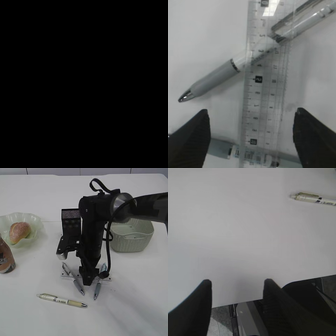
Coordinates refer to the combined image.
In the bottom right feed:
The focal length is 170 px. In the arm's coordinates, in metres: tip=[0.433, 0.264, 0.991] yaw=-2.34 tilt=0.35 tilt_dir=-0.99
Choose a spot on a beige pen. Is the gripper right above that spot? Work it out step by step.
Beige pen: at (318, 200)
Going straight down, the gripper lands at: (227, 258)
Gap right in the image ≈ 0.182 m
Gap up in the image ≈ 0.119 m
Image right, in the arm's axes = (cos(yaw), sin(yaw)) = (cos(-2.34), sin(-2.34)) = (-0.696, -0.718)
Image up, in the arm's axes = (-sin(yaw), cos(yaw)) = (0.718, -0.696)
Move = gap right · image right + gap up · image up = 0.182 · (-0.696, -0.718) + 0.119 · (0.718, -0.696) = (-0.041, -0.213) m
Target = tip + move = (0.433, 0.264) + (-0.041, -0.213) = (0.392, 0.051) m
Distance to move = √((-0.041)² + (-0.213)²) = 0.217 m
Lined up (within 0.02 m)? 0.217 ≥ 0.02, so no
